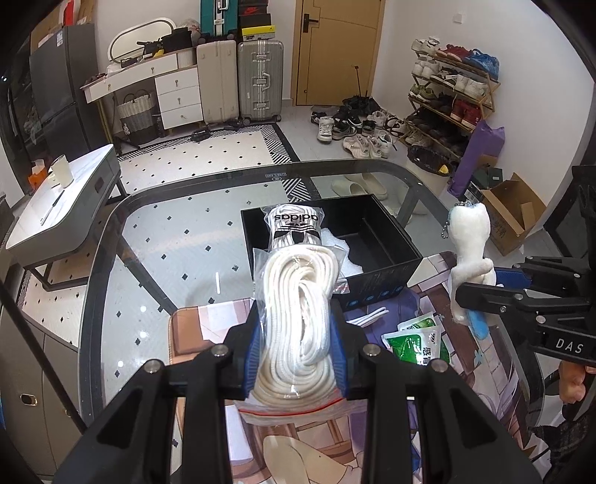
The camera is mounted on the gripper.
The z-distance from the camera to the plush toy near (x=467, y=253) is 13.0 cm.
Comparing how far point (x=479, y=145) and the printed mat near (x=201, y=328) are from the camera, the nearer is the printed mat near (x=201, y=328).
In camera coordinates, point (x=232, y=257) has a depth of 79.6 cm.
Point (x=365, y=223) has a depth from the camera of 31.3 cm.
